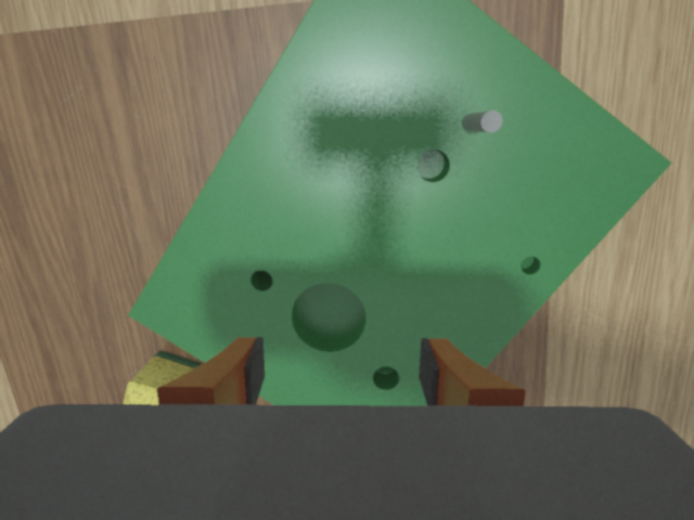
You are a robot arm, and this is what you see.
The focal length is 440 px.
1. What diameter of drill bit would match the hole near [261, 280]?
approx. 11 millimetres
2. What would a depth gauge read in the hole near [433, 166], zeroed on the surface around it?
approx. 18 millimetres
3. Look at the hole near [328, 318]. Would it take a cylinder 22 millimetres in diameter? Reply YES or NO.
YES
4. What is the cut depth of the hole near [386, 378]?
approx. 16 millimetres
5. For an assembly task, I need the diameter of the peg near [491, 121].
approx. 8 millimetres
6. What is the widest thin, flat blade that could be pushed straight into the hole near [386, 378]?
approx. 14 millimetres
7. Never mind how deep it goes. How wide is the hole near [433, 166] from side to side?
approx. 15 millimetres
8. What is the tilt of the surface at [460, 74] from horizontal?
approx. 0°
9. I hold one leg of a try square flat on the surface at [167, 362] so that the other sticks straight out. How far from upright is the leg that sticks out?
approx. 88°
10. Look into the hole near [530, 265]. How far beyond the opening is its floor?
approx. 10 millimetres
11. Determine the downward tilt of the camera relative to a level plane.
approx. 73°
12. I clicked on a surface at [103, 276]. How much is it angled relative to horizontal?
approx. 0°
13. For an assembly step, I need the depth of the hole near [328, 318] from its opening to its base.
approx. 12 millimetres
